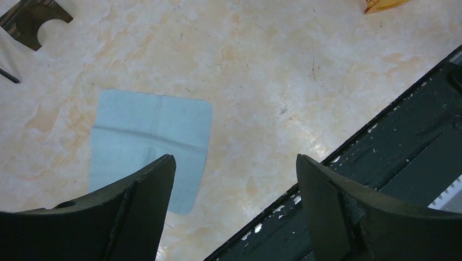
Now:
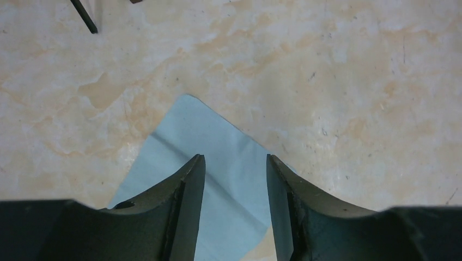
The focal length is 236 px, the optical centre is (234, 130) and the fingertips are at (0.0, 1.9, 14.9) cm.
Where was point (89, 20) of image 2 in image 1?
[10, 76]
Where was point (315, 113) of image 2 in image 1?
[196, 57]
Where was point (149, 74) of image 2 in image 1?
[71, 90]
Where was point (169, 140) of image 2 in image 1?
[107, 126]
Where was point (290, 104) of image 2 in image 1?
[176, 60]
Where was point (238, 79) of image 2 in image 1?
[134, 63]
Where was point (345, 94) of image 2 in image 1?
[209, 36]
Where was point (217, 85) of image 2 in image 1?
[122, 73]
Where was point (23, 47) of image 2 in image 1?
out of view
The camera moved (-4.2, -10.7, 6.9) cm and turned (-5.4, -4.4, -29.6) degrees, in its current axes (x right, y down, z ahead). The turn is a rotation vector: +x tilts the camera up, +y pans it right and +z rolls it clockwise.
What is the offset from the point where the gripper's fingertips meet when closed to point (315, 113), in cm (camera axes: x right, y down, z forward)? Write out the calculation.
Same point in image 1: (196, 57)
Lens distortion: small
Without the rotation = (196, 57) rotated by (5.4, 4.4, 29.6) degrees = (261, 28)
Parallax in y = 28 - 113 = -85 px
Pixels from centre = 28 - 130 = -102 px
Depth = (focal length · move down - pixels from centre · move ahead) / parallax = (236 · (-10.7) - (-102) · 6.9) / (-85) = (-2525.2 - (-703.8)) / (-85) = -1821.4 / (-85) = 21.4 cm
Right of the camera = (x - centre x) · depth / focal length = (315 - 234) · 21.4 / 236 = 7.3 cm
Down from the camera = (y - centre y) · depth / focal length = (113 - 130) · 21.4 / 236 = -1.5 cm
From the fingertips = (right, down, depth) - fingertips = (7.3, -1.5, 21.4) - (0.0, 1.9, 14.9) = (7.3, -3.4, 6.5) cm
Would closing now pinch that exact spot? no
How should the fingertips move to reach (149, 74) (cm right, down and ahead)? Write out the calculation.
Same point in image 1: (71, 90)
Lens distortion: small
Without the rotation = (71, 90) rotated by (5.4, 4.4, 29.6) degrees = (136, -1)
Parallax in y = -1 - 74 = -75 px
Pixels from centre = -1 - 130 = -131 px
Depth = (focal length · move down - pixels from centre · move ahead) / parallax = (236 · (-10.7) - (-131) · 6.9) / (-75) = (-2525.2 - (-903.9)) / (-75) = -1621.3 / (-75) = 21.6 cm
Right of the camera = (x - centre x) · depth / focal length = (149 - 234) · 21.6 / 236 = -7.8 cm
Down from the camera = (y - centre y) · depth / focal length = (74 - 130) · 21.6 / 236 = -5.1 cm
From the fingertips = (right, down, depth) - fingertips = (-7.8, -5.1, 21.6) - (0.0, 1.9, 14.9) = (-7.8, -7.0, 6.7) cm
Would closing now pinch that exact spot? no
